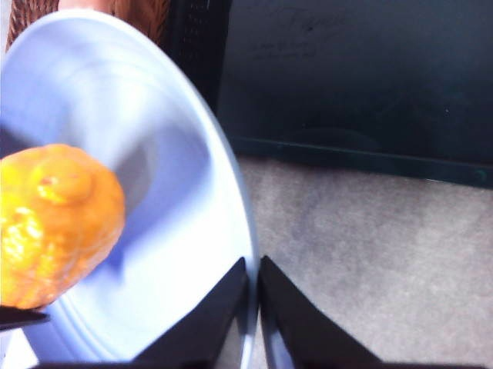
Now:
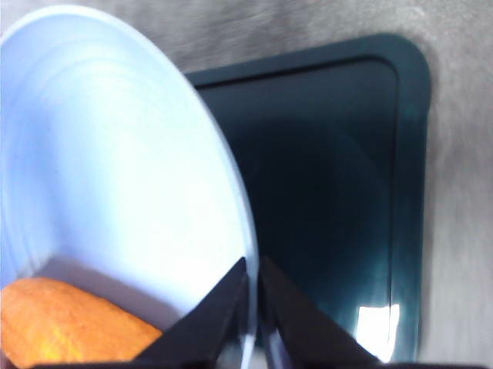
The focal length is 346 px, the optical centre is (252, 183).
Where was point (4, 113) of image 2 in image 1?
out of view
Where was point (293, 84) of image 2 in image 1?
out of view
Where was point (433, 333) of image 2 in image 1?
out of view
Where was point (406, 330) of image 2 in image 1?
out of view
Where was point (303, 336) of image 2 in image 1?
on the gripper
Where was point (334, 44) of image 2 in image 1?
out of view
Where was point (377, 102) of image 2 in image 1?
out of view
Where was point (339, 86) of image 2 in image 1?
out of view
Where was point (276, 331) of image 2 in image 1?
on the gripper
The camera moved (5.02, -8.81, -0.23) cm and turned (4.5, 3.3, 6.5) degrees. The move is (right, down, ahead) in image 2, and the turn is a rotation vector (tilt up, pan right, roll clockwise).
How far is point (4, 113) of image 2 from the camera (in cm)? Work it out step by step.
Same point in image 1: out of view, so can't triangulate
Estimated depth ~ 17.8 cm
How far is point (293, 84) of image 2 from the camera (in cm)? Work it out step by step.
Same point in image 1: out of view, so can't triangulate
Estimated depth ~ 19.6 cm
